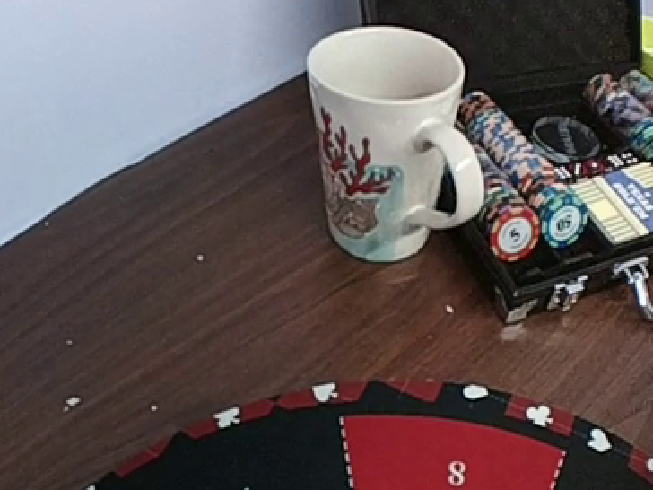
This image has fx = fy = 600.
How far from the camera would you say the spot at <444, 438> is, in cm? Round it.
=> 33 cm
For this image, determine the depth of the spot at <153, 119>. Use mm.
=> 512 mm
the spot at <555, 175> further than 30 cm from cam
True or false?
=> true
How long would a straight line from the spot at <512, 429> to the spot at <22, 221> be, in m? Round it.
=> 0.41 m
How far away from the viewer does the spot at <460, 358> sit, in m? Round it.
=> 0.37 m
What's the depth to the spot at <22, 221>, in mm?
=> 461 mm
